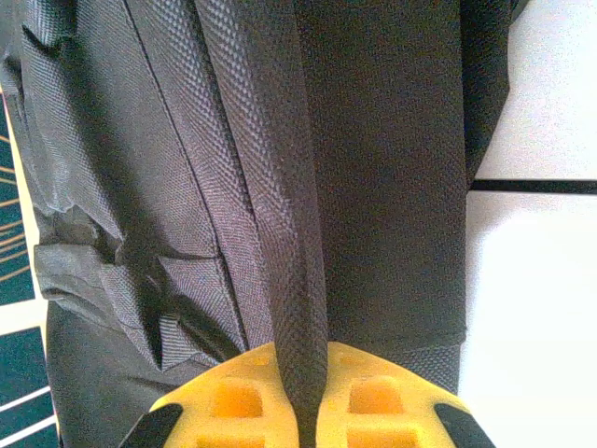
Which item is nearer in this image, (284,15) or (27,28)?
(284,15)

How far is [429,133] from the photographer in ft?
0.357

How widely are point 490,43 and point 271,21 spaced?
0.071 m

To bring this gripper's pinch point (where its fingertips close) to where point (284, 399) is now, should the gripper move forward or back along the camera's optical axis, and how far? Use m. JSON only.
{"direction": "back", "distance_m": 0.028}

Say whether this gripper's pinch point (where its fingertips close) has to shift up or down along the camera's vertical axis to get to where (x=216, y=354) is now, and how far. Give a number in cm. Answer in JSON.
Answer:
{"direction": "down", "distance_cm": 2.5}

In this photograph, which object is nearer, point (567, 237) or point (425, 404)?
point (425, 404)

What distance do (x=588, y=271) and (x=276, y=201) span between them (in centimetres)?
9.1

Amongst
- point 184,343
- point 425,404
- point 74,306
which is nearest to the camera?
point 425,404

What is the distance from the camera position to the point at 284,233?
7.1cm

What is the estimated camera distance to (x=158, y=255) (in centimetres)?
18.9

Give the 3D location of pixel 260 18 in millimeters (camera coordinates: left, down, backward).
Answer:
(7, -37, -65)

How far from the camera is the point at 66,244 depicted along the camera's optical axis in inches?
9.44

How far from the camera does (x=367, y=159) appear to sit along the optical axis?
0.361 ft

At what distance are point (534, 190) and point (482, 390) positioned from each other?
0.072 metres

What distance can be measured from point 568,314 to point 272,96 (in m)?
0.103

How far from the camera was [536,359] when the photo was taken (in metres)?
0.114

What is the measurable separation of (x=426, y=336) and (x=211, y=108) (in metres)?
0.095

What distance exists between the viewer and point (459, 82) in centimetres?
10.6

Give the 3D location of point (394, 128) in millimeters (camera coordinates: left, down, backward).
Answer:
(-28, -29, -109)

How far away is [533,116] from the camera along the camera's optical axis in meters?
0.105

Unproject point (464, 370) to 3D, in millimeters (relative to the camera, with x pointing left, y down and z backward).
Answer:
(-61, 52, -134)

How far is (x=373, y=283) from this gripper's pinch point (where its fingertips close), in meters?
0.036

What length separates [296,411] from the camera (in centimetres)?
6.4

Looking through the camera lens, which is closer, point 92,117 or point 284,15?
point 284,15

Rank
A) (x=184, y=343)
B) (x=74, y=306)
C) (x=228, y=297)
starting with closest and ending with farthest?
1. (x=228, y=297)
2. (x=184, y=343)
3. (x=74, y=306)

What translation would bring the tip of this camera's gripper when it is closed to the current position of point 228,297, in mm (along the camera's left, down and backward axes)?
(32, -5, -64)

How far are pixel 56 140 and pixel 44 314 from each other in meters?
0.497
